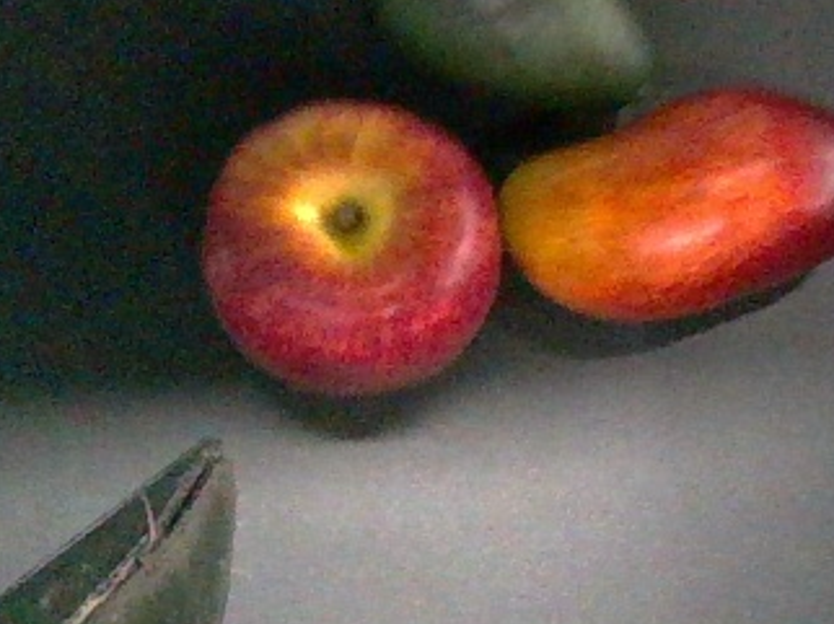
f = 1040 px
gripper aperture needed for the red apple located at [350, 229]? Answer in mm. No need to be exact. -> 75
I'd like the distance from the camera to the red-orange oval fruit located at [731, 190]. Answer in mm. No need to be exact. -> 301
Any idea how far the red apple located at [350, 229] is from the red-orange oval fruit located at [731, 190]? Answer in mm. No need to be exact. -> 110
